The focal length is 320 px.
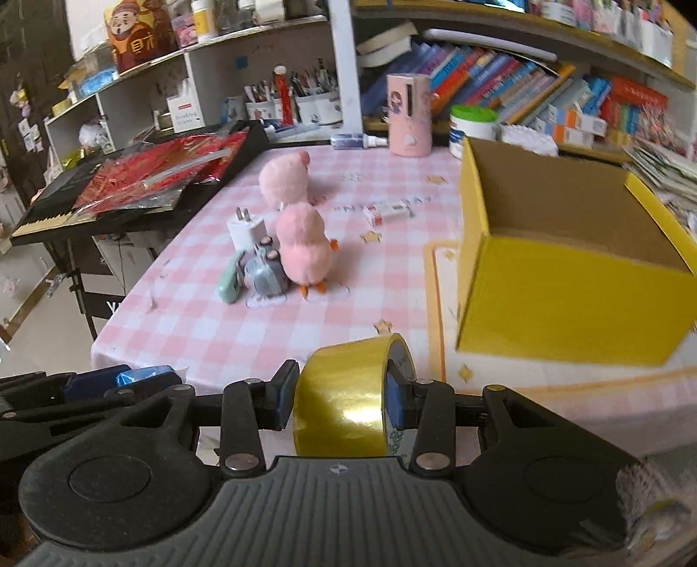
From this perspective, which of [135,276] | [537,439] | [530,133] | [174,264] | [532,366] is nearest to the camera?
[537,439]

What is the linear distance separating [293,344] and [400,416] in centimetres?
20.8

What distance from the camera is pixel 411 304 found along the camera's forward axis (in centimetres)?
31.7

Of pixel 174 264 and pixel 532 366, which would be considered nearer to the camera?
pixel 532 366

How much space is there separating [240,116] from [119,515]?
1034 millimetres

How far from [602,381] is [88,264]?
8.257 ft

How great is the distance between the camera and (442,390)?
89 mm

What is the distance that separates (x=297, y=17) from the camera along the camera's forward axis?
573mm

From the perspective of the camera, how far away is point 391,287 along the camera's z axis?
13.26 inches

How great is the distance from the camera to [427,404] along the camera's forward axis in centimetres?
8.1

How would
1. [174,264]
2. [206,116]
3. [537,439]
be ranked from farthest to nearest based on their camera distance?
[206,116]
[174,264]
[537,439]

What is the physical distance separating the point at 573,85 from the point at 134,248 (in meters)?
1.59

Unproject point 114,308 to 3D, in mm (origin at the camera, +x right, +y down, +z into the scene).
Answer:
(-830, 69, 1018)

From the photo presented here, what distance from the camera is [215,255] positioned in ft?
1.37

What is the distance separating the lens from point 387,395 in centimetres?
11.1

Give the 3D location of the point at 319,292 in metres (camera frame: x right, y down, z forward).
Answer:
(-0.017, 0.003, 0.341)

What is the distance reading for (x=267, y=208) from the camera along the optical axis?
497mm

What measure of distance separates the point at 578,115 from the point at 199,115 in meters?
0.99

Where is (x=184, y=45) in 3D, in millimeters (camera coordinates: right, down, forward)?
(-416, -673, 636)

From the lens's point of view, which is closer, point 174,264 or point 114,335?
point 114,335

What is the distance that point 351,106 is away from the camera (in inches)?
24.85

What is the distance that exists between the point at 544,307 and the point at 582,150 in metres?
0.66

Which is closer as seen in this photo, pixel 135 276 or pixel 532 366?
pixel 532 366
